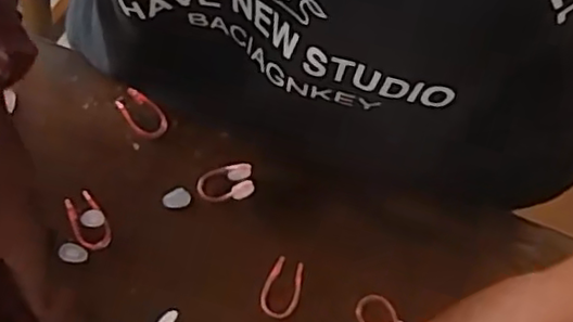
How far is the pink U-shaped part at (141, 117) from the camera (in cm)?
45.8
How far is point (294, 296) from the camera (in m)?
0.412
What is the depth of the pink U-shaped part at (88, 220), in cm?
43.0
